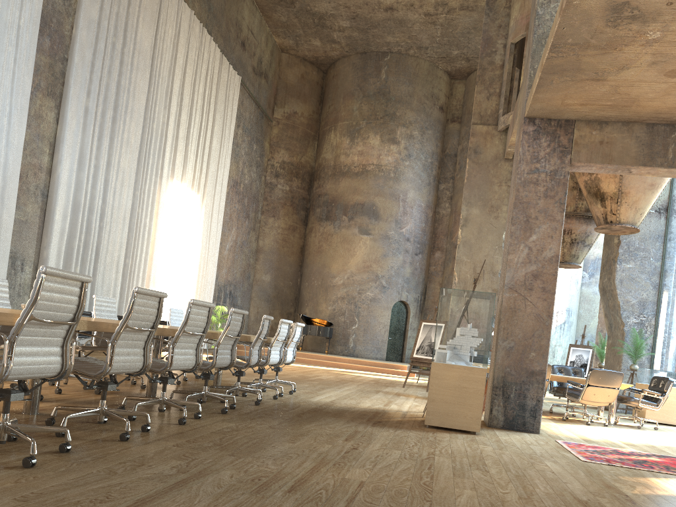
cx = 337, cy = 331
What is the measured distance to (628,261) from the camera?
42.5ft

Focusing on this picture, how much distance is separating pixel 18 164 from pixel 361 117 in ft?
46.6

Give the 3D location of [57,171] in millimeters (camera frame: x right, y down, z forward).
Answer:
(-5091, -2911, 10514)

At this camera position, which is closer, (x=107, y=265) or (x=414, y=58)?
(x=107, y=265)

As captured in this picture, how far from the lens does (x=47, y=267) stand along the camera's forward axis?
9.55ft

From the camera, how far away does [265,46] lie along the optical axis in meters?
20.5

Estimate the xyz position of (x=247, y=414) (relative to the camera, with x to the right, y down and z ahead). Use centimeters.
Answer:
(-89, 81, 569)

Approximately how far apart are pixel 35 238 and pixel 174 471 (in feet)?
28.8

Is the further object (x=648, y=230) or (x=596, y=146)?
(x=648, y=230)

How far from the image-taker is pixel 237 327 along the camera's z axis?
230 inches

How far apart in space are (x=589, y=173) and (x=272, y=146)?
13.8 metres

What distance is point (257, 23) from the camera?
19500 millimetres

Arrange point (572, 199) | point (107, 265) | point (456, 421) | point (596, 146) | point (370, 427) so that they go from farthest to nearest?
1. point (572, 199)
2. point (107, 265)
3. point (596, 146)
4. point (456, 421)
5. point (370, 427)

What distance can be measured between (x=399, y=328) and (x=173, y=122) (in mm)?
10916

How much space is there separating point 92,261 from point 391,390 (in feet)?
21.6

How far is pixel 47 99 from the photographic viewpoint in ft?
33.6

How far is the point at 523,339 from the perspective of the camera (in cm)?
708

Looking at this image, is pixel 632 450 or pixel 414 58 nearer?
pixel 632 450

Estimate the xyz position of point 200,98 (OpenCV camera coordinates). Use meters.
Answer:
(-3.71, -6.31, 15.64)

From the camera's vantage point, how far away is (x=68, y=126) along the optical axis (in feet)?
34.8

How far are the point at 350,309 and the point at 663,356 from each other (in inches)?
572

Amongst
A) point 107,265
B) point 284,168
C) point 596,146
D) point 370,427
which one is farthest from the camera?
point 284,168

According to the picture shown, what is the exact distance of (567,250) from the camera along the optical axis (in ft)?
51.3
